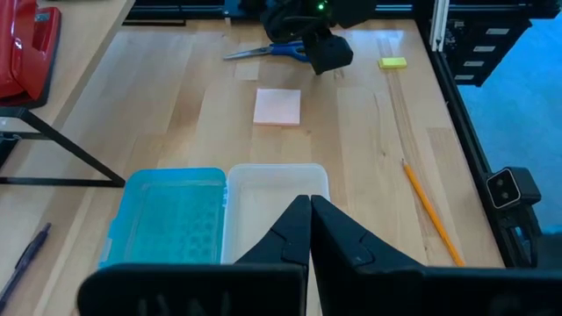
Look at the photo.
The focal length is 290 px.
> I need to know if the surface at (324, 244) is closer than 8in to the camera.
yes
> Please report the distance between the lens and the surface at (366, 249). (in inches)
Close to 2.5in.
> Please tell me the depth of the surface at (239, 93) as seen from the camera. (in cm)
Roughly 50.9cm from the viewpoint.
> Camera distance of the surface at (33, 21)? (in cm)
The camera is 32.5cm from the surface at (33, 21).
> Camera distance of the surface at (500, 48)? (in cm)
Somewhere near 66.8cm.
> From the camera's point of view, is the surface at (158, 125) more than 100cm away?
no
